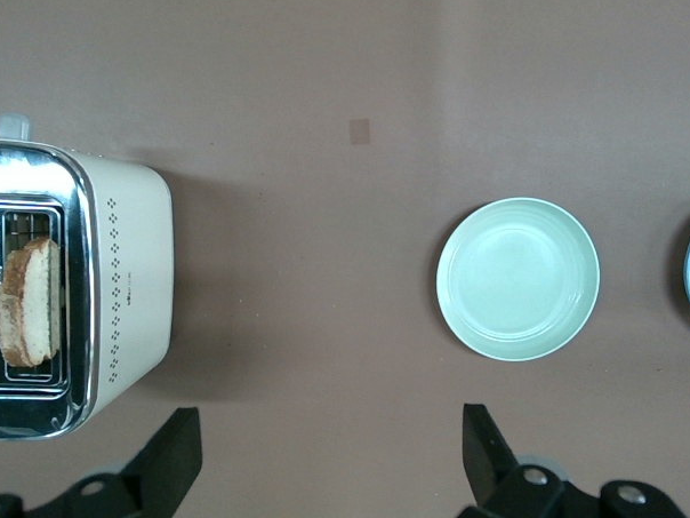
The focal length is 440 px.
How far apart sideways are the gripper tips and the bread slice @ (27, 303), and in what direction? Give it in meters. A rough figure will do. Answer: Around 0.24 meters left.
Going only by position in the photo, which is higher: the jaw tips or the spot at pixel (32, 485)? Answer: The jaw tips are higher in the photo.
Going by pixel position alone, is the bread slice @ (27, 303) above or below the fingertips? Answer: In the shot, the bread slice @ (27, 303) is above the fingertips.
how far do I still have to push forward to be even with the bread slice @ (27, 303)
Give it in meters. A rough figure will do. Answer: The bread slice @ (27, 303) is 0.16 meters ahead.
